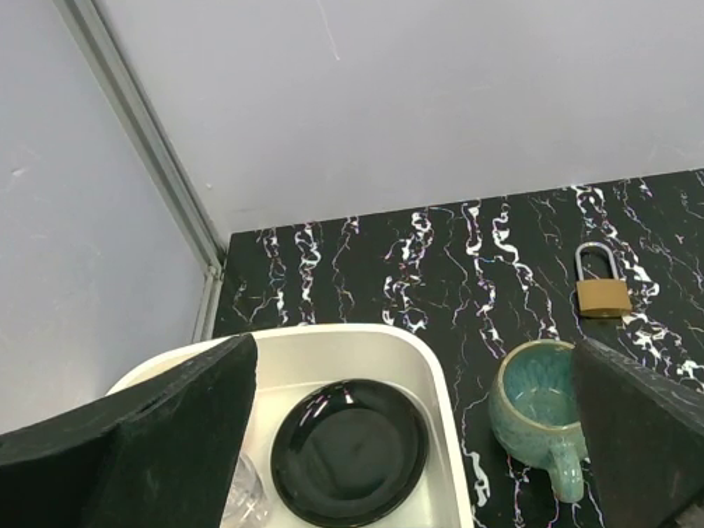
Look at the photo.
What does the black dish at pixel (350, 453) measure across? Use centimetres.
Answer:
14.8 cm.
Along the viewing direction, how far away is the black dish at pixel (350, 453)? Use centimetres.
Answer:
52.6 cm.
